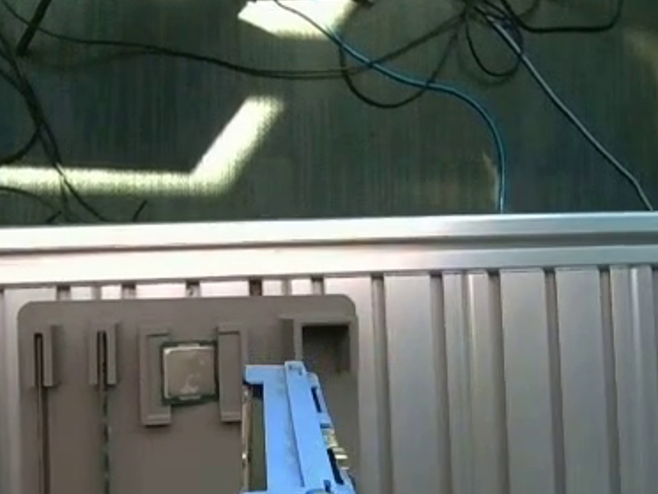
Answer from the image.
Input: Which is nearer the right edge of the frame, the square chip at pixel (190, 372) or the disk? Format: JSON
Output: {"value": "the disk"}
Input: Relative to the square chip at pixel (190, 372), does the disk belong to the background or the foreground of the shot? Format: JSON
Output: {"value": "the foreground"}
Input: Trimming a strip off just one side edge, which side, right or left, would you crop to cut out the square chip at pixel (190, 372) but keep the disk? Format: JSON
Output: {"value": "left"}
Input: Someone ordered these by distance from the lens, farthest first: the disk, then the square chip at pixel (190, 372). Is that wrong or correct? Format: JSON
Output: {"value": "wrong"}
